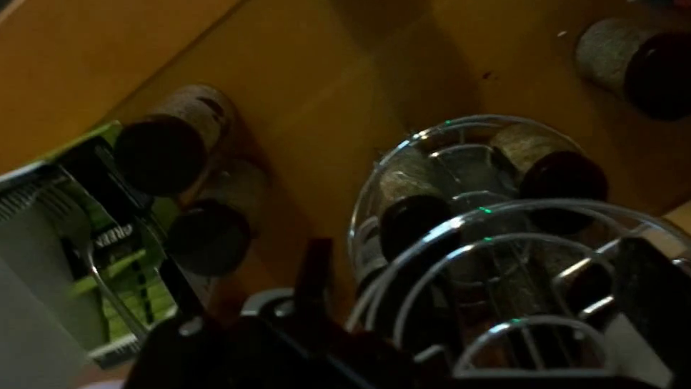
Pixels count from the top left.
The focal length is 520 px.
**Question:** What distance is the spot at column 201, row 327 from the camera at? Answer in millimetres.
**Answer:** I'd estimate 107 mm.

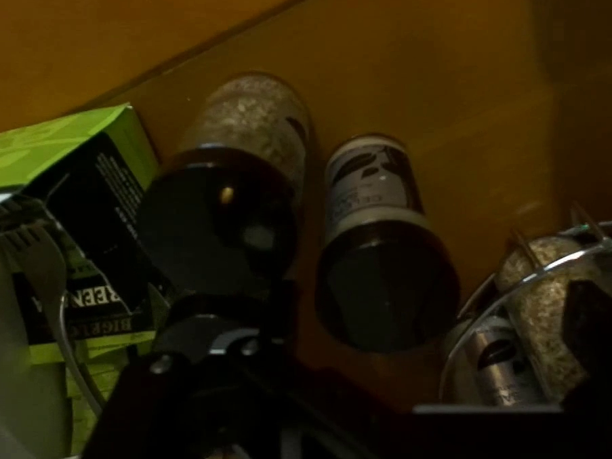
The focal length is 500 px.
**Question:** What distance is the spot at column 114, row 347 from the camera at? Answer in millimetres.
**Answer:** I'd estimate 205 mm.

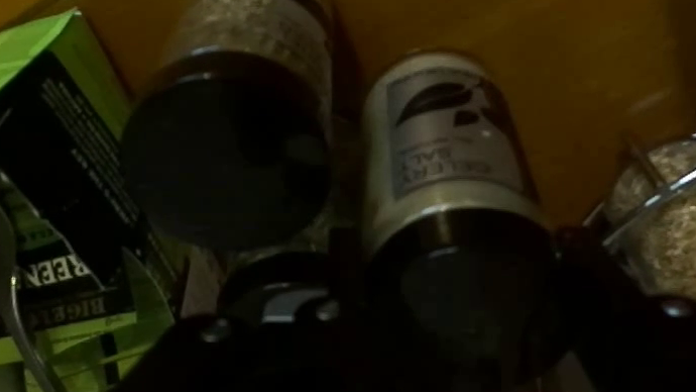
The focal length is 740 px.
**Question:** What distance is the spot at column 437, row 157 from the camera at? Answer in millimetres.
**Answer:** I'd estimate 172 mm.

